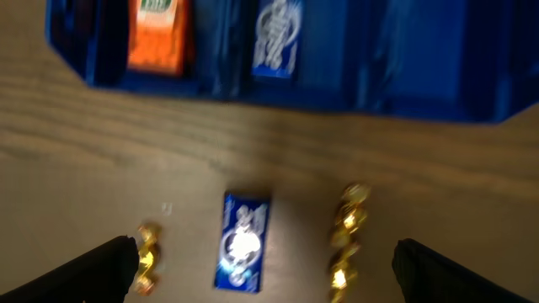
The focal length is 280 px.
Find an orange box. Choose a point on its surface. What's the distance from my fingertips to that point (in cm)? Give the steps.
Where the fingertips would meet: at (268, 238), depth ≈ 9.9 cm
Orange box: at (162, 41), depth ≈ 18.3 cm
Forward = object depth - fingertip depth = 18.3 - 9.9 = 8.4 cm
Right of the fingertips ≈ -7.1 cm
Down from the fingertips ≈ -10.6 cm
Straight-line distance = √(forward² + right² + down²) = √(8.4² + (-7.1)² + (-10.6)²) = 15.3 cm
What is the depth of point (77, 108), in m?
0.230
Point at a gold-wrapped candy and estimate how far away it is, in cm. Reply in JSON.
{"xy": [146, 279], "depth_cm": 22.9}
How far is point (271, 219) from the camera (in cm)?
23.4
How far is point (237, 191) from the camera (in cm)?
23.3
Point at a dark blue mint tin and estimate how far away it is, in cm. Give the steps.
Position in the image: (246, 209)
Opposite edges: (221, 240), (264, 245)
Apparent span = √((264 - 221)² + (245 - 240)²) = 43 px
Physical span ≈ 3.3 cm
Distance = focal length · physical span / apparent span = 280 · 3.3 / 43 = 21.5 cm
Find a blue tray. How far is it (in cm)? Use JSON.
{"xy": [418, 59], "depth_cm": 22.8}
